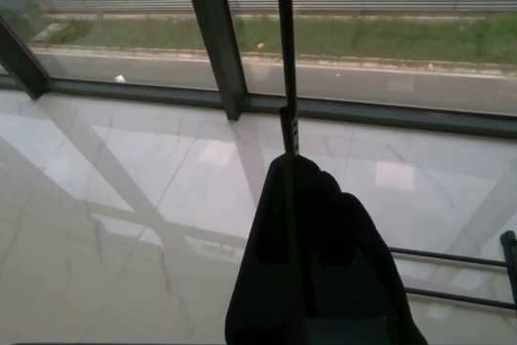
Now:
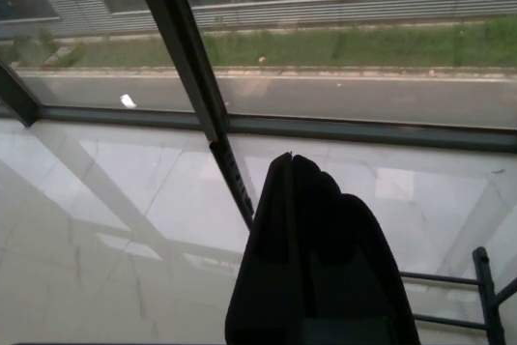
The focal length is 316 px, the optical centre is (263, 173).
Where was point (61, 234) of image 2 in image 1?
[76, 212]
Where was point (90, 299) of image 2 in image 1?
[115, 276]
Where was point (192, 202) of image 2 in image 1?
[217, 180]
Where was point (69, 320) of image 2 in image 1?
[94, 298]
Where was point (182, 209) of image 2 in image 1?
[206, 186]
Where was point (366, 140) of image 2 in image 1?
[387, 123]
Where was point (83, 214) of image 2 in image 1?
[98, 191]
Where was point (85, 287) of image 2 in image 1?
[109, 265]
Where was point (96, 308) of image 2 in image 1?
[123, 286]
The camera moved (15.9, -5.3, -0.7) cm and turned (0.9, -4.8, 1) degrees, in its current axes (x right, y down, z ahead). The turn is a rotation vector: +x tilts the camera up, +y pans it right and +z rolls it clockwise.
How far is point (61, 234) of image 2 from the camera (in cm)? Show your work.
Same point in image 1: (76, 212)
Lens distortion: small
Without the rotation = (76, 212) rotated by (-0.9, 4.8, -1) degrees = (110, 218)
Parallax in x = 110 - 61 = 49 px
Pixels from centre = 110 - 263 = -153 px
Depth = (focal length × move right - pixels from centre × move ahead) / parallax = (316 × 15.9 - (-153) × (-0.7)) / 49 = (5024.4 - 107.1) / 49 = 4917.3 / 49 = 100.4 cm
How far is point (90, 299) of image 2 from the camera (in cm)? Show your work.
Same point in image 1: (115, 276)
Lens distortion: small
Without the rotation = (115, 276) rotated by (-0.9, 4.8, -1) degrees = (147, 280)
Parallax in x = 147 - 90 = 57 px
Pixels from centre = 147 - 263 = -116 px
Depth = (focal length × move right - pixels from centre × move ahead) / parallax = (316 × 15.9 - (-116) × (-0.7)) / 57 = (5024.4 - 81.2) / 57 = 4943.2 / 57 = 86.7 cm
